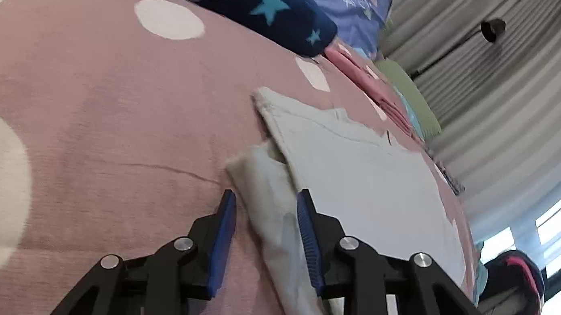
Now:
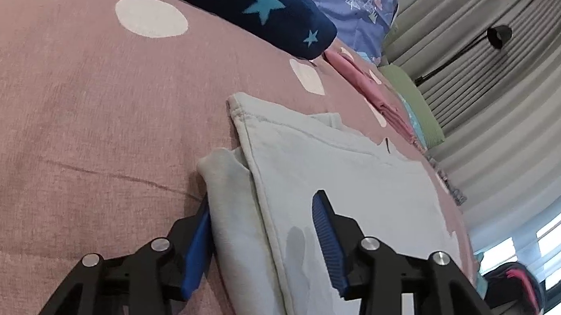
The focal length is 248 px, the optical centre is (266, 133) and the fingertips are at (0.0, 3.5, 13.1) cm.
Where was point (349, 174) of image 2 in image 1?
[356, 163]
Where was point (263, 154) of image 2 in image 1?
[292, 140]
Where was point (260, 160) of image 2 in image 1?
[291, 145]
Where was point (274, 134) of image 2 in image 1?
[297, 124]
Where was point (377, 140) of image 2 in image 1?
[380, 133]
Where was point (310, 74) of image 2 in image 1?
[315, 72]
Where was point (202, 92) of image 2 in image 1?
[226, 89]
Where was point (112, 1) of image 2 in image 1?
[131, 4]
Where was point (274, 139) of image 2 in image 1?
[298, 128]
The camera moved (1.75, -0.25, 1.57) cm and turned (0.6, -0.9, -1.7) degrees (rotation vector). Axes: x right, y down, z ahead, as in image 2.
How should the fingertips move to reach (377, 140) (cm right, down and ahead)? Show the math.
In image 1: (380, 133)
Lens distortion: small
With the camera's turn undone = (380, 133) rotated by (-0.6, 0.9, 1.7) degrees = (385, 139)
Shift in x = 385 - 377 = 8 px, too small to triangulate
Estimated depth ~ 33.1 cm
Right of the camera ~ 16.0 cm
Down from the camera ~ 1.0 cm
Offset = (right, down, depth) - fingertips = (16.0, 1.0, 33.1) - (0.0, 3.5, 13.1) = (16.0, -2.5, 20.0) cm
Between the fingers? no
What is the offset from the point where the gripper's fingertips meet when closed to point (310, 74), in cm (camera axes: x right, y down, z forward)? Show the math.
In image 1: (315, 72)
Lens distortion: small
With the camera's turn undone = (315, 72) rotated by (-0.6, 0.9, 1.7) degrees = (321, 76)
Shift in x = 321 - 310 = 11 px
Pixels from centre = 321 - 266 = 55 px
Depth = (focal length * move right - pixels from centre * move ahead) / shift = (248 * 1.75 - 55 * 1.57) / 11 = (434 - 86.35) / 11 = 347.65 / 11 = 31.6 cm
Right of the camera ~ 5.8 cm
Down from the camera ~ -7.8 cm
Offset = (right, down, depth) - fingertips = (5.8, -7.8, 31.6) - (0.0, 3.5, 13.1) = (5.8, -11.3, 18.5) cm
Between the fingers? no
